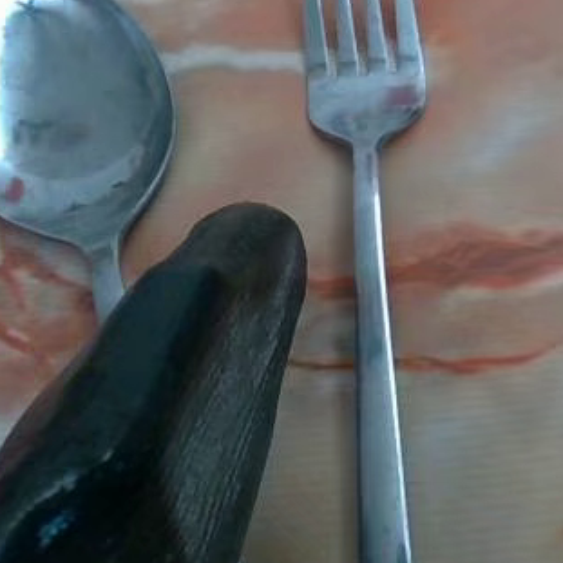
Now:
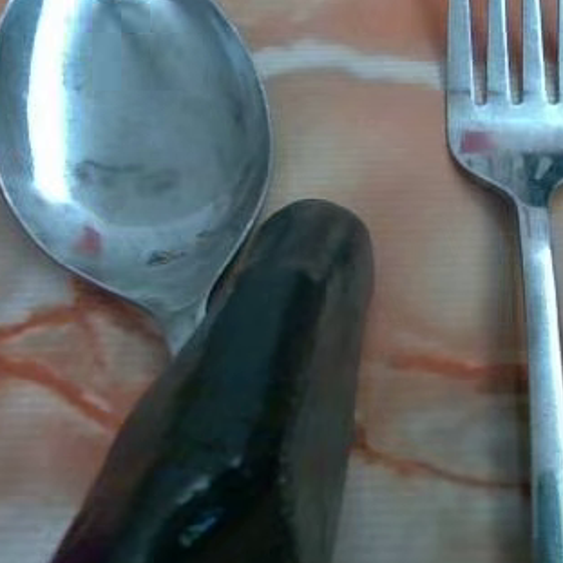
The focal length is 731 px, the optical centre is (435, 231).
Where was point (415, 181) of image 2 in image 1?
[280, 145]
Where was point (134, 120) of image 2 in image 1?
[47, 116]
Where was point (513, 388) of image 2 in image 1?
[352, 294]
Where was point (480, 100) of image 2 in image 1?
[334, 75]
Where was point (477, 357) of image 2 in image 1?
[324, 272]
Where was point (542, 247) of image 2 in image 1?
[379, 183]
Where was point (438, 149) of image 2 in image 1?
[301, 118]
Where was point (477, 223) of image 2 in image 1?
[328, 171]
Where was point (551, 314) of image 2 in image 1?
[384, 233]
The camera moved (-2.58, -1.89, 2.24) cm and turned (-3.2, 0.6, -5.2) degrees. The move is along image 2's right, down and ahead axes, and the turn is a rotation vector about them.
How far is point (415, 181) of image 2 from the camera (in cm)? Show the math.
Match in image 1: (280, 145)
Lens distortion: small
Corrected for the turn = (280, 145) rotated by (3.2, -0.6, 5.2) degrees = (281, 89)
Shift in x = 281 - 415 = -134 px
Pixels from centre = 281 - 435 = -154 px
Depth = (focal length * move right - pixels from centre * move ahead) / shift = (731 * (-2.58) - (-154) * 2.24) / (-134) = (-1885.98 - (-344.96)) / (-134) = -1541.02 / (-134) = 11.5 cm
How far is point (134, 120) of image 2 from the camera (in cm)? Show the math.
Match in image 1: (47, 116)
Lens distortion: small
Corrected for the turn = (47, 116) rotated by (3.2, -0.6, 5.2) degrees = (47, 37)
Shift in x = 47 - 134 = -87 px
Pixels from centre = 47 - 435 = -388 px
Depth = (focal length * move right - pixels from centre * move ahead) / shift = (731 * (-2.58) - (-388) * 2.24) / (-87) = (-1885.98 - (-869.12)) / (-87) = -1016.86 / (-87) = 11.7 cm
